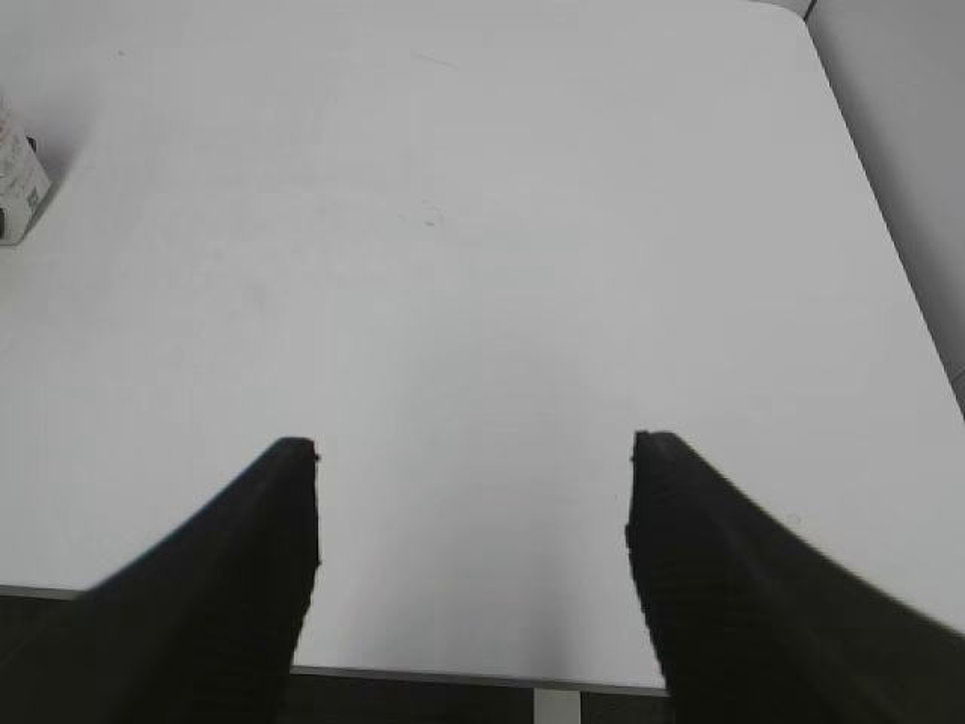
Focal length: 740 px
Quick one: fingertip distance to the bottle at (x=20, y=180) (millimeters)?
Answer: It measures 407 millimeters.
